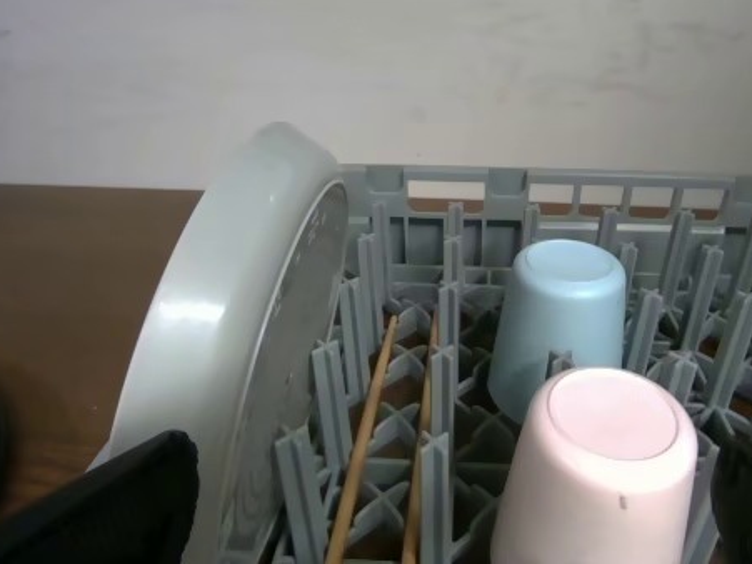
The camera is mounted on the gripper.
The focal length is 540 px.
Hey, is the cup at column 566, row 291 within 20 inches of your fingertips right now?
yes
